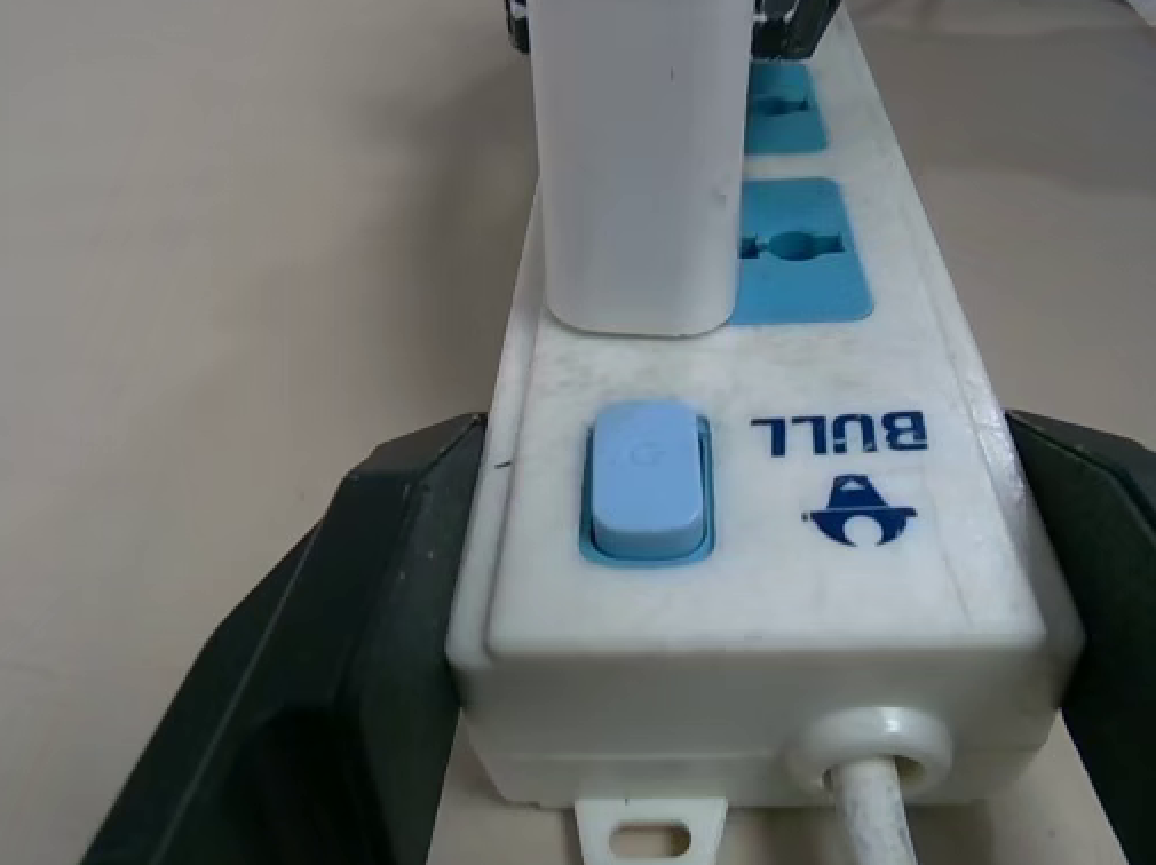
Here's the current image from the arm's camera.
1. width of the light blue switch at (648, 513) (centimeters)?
Somewhere near 1.1 cm.
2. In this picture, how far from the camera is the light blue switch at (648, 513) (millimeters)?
Close to 85 mm.
